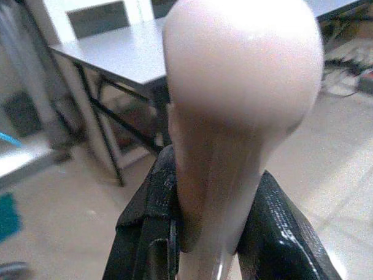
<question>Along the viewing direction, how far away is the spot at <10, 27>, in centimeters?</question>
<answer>105.6 centimeters</answer>
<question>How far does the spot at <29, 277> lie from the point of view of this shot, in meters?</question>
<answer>0.878 meters</answer>
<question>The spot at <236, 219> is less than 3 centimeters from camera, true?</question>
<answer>no</answer>
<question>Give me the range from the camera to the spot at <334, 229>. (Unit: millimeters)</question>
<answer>873 millimeters</answer>
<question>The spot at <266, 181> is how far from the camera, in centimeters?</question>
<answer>7.1 centimeters</answer>
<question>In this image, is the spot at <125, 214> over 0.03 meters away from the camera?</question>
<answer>yes</answer>
